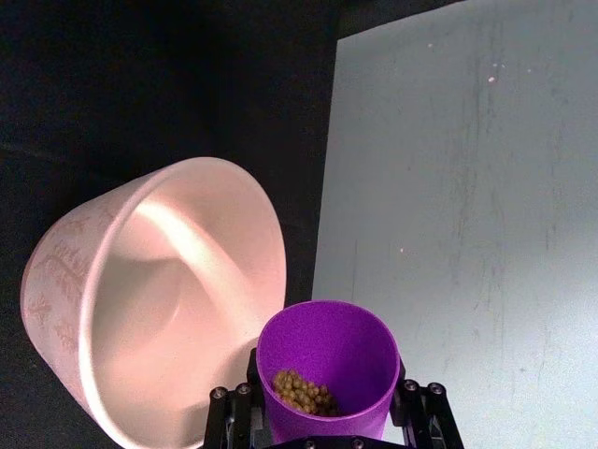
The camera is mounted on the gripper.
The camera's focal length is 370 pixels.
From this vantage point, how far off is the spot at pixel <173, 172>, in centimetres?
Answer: Approx. 14.9 cm.
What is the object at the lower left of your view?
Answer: A pale pink bowl or cup
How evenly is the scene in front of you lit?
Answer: The lighting is uneven, with a bright patch at the right and deep darkness at the upper left.
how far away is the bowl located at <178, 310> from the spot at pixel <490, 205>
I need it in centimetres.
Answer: Approx. 57.9 cm.
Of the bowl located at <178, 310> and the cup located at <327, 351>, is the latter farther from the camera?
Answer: Nope.
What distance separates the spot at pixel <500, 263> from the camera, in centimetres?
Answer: Approx. 61.8 cm.
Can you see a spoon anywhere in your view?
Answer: No, there isn't one.
